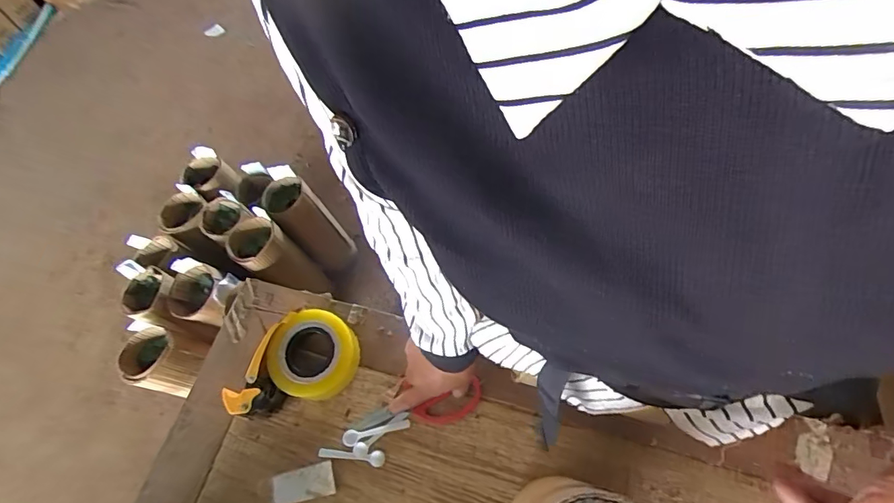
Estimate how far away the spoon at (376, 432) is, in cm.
66.3
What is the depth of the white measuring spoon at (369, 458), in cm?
64.9
